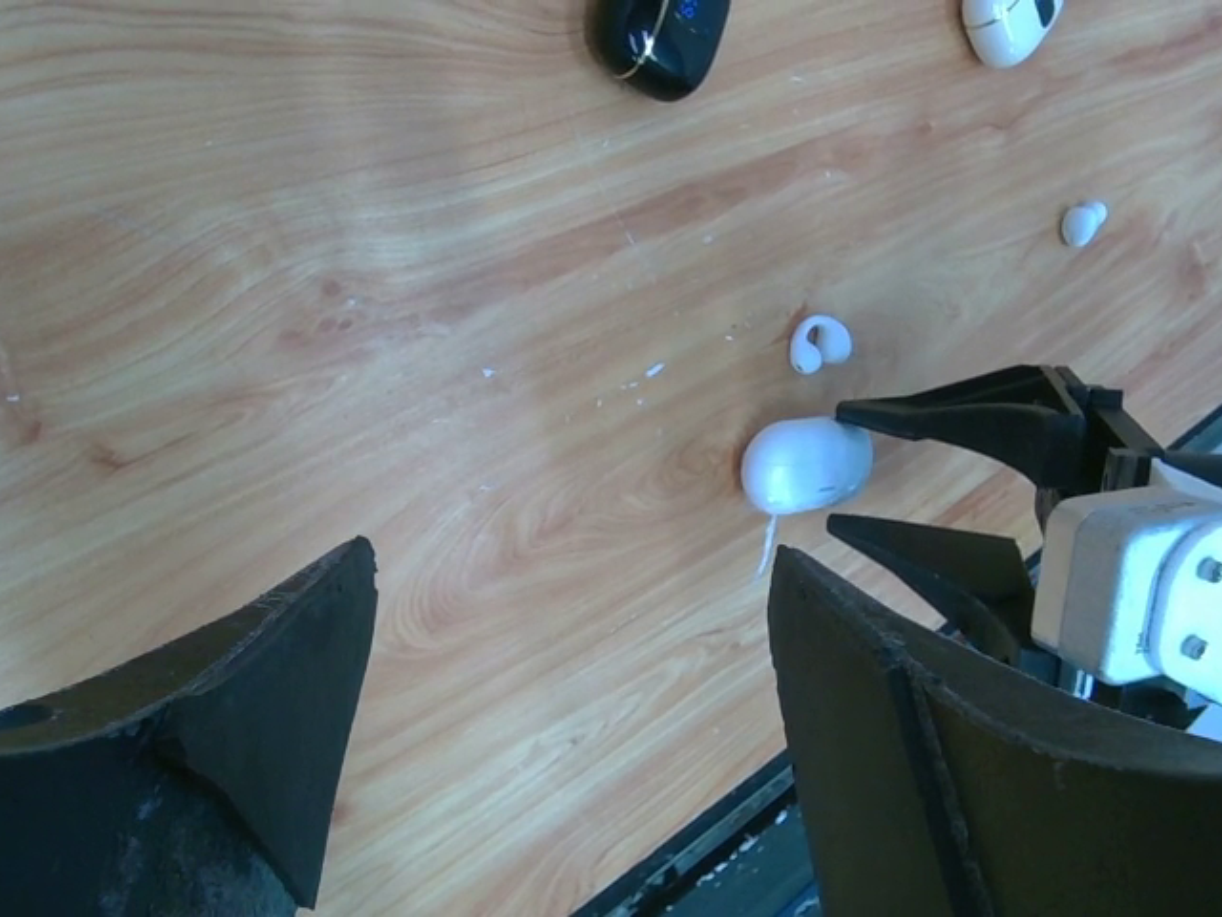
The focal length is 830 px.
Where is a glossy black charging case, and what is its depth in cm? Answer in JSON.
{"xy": [655, 37], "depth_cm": 26.1}
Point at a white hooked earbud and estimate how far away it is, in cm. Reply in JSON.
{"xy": [818, 344], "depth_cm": 35.5}
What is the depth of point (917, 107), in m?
0.362
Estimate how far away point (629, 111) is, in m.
0.287
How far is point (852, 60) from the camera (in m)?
0.336
